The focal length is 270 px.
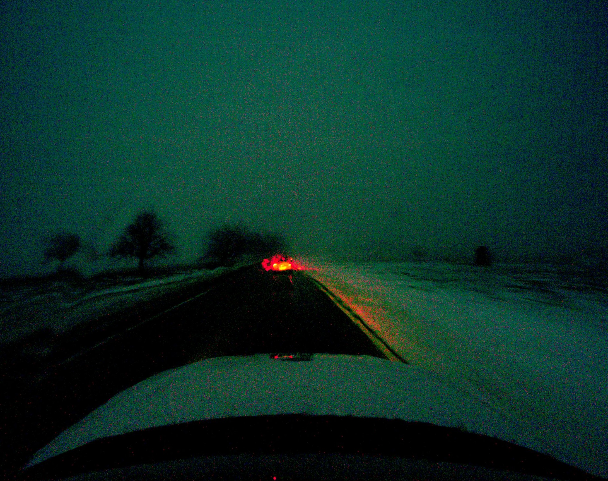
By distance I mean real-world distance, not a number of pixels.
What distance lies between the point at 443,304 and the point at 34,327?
35.4ft

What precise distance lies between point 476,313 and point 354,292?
4.02 metres

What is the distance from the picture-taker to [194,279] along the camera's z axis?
17558 mm

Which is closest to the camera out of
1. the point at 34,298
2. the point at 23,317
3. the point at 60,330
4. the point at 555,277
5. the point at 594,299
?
the point at 60,330

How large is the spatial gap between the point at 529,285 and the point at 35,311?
20.0m

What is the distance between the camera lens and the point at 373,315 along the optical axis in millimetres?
6471

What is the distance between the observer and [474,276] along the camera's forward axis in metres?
19.2

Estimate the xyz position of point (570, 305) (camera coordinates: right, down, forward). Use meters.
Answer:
(8.17, 1.99, 8.77)

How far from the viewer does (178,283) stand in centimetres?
1497

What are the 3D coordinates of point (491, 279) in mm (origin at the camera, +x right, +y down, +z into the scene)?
(10939, 2299, 16501)

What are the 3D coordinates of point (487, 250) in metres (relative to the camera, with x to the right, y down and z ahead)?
(23.65, 1.38, 36.44)

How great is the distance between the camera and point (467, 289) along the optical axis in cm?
1267

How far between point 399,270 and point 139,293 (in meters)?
22.0

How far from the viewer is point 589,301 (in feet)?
31.5

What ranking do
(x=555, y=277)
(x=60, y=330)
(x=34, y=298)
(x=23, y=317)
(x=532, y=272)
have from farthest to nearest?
(x=532, y=272) > (x=555, y=277) > (x=34, y=298) > (x=23, y=317) > (x=60, y=330)

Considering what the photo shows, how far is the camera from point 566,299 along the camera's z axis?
10031 mm

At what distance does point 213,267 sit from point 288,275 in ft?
45.4

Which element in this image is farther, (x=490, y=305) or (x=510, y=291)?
(x=510, y=291)

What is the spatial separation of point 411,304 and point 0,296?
63.1ft

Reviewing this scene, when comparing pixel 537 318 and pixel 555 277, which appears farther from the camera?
pixel 555 277

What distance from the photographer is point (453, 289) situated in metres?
12.5

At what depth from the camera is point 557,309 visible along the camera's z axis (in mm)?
8157

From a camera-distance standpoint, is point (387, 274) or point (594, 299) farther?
point (387, 274)
